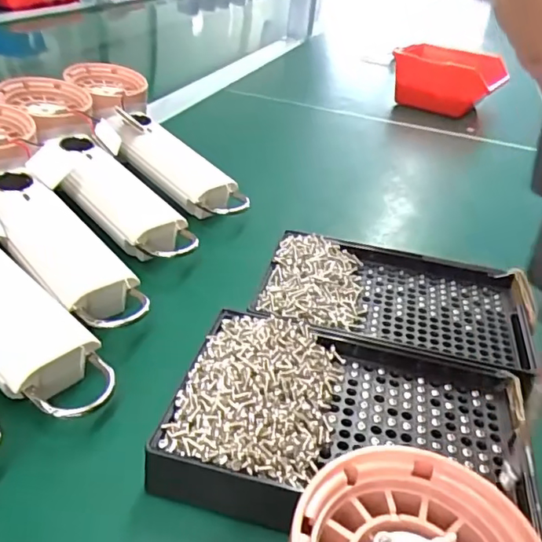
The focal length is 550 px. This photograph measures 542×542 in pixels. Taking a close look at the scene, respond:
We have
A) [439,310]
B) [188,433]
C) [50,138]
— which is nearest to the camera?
[188,433]

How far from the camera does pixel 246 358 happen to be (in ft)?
0.731

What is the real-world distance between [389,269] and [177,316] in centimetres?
12.6

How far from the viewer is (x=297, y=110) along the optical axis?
0.628 m

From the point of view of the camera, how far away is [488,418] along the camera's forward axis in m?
0.229

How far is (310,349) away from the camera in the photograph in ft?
0.793

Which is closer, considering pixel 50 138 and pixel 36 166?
pixel 36 166

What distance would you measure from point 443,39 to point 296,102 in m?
2.286

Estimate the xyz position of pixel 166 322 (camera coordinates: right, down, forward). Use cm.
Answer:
(-5.3, 2.6, 27.7)

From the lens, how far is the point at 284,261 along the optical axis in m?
0.300

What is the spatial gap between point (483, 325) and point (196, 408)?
160mm

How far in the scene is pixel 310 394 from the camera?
0.222m

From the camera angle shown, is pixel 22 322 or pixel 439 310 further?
pixel 439 310

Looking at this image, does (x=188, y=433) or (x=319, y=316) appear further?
(x=319, y=316)

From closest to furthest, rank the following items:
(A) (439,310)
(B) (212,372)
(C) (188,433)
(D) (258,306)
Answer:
(C) (188,433)
(B) (212,372)
(D) (258,306)
(A) (439,310)

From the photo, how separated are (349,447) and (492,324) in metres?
0.120

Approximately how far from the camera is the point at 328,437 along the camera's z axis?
210 mm

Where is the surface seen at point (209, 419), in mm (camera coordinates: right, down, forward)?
(-22, 54, 199)

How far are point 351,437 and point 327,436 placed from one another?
10mm

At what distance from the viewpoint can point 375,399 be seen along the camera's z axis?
0.759 feet

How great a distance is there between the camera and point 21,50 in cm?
100.8

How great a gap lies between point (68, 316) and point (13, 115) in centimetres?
16.9

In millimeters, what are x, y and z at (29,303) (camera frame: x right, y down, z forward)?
(-107, 14, 242)
